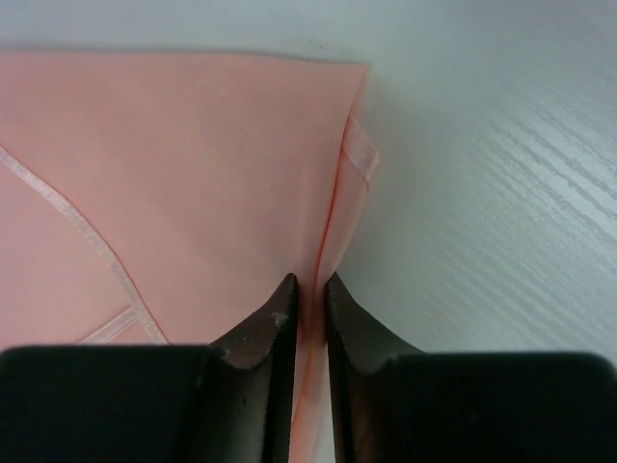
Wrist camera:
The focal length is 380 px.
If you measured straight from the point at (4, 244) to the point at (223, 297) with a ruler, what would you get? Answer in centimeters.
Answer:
Roughly 13.3 cm.
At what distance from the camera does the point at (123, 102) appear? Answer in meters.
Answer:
Roughly 0.159 m.
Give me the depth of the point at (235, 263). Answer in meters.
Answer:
Roughly 0.156 m.
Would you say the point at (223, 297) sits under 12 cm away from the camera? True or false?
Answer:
False.
